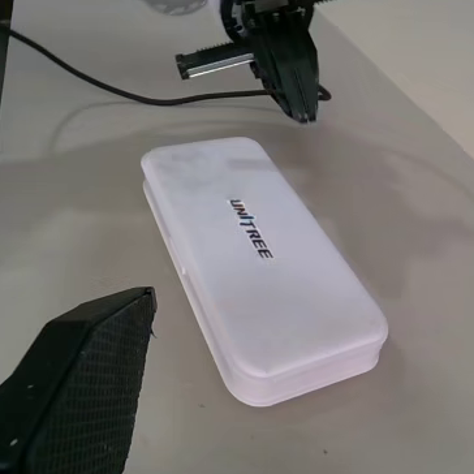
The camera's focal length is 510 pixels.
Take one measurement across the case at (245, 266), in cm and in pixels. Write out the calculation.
Actual size ≈ 8.6 cm
Endpoints: (186, 292), (324, 233)
Apparent size = √((324 - 186)² + (292 - 233)²) = 150 px
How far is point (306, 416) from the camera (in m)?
0.24
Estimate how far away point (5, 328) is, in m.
0.26
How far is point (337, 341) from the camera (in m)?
0.24
